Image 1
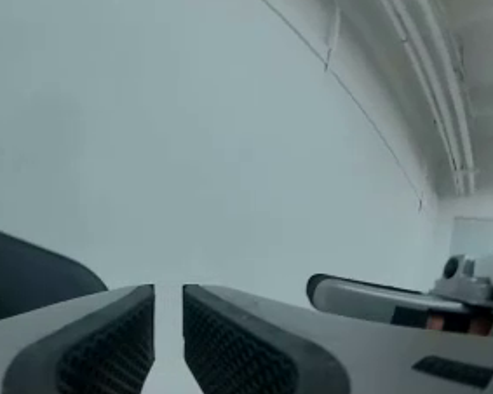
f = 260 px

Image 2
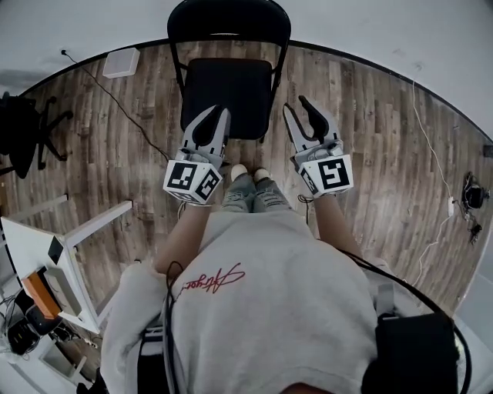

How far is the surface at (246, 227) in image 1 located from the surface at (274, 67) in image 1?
approx. 76 cm

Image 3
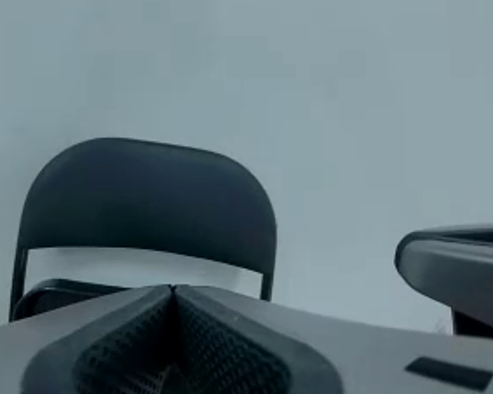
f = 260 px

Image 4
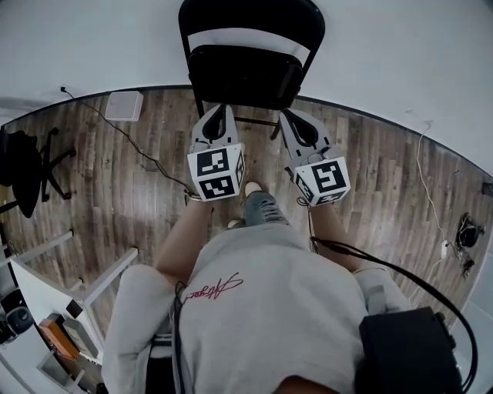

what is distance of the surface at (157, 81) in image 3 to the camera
approx. 41 cm

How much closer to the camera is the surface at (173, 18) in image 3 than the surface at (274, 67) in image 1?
81 cm

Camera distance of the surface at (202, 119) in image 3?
approx. 46 cm

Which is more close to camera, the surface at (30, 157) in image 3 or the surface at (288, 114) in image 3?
the surface at (30, 157) in image 3

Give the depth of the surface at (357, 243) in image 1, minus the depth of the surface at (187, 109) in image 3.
140 cm

